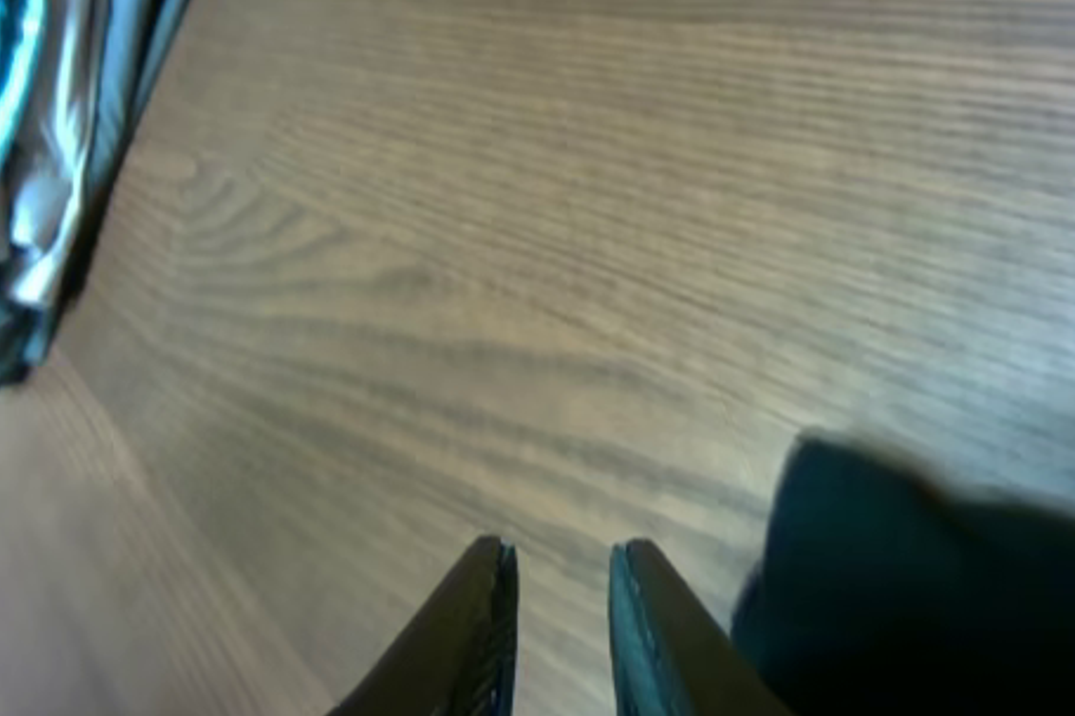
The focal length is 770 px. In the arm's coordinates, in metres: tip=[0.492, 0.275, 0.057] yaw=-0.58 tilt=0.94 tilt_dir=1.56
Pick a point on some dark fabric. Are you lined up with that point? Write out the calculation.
Dark fabric: pixel (936, 606)
Spot straight below the gripper: (760, 570)
Offset right in the picture ≈ 0.031 m
Offset up in the picture ≈ -0.005 m
Picture right, in the arm's axes = (cos(yaw), sin(yaw)) = (cos(-0.58), sin(-0.58)) = (0.836, -0.548)
Picture up, in the arm's axes = (-sin(yaw), cos(yaw)) = (0.548, 0.836)
Move = offset right * picture right + offset up * picture up = 0.031 * (0.836, -0.548) + (-0.005) * (0.548, 0.836) = (0.023, -0.021) m
Goal = tip + move = (0.492, 0.275) + (0.023, -0.021) = (0.515, 0.254) m
Distance to move = sqrt(0.023^2 + (-0.021)^2) = 0.031 m
Lined up (within 0.02 m)? 0.031 >= 0.02, so no
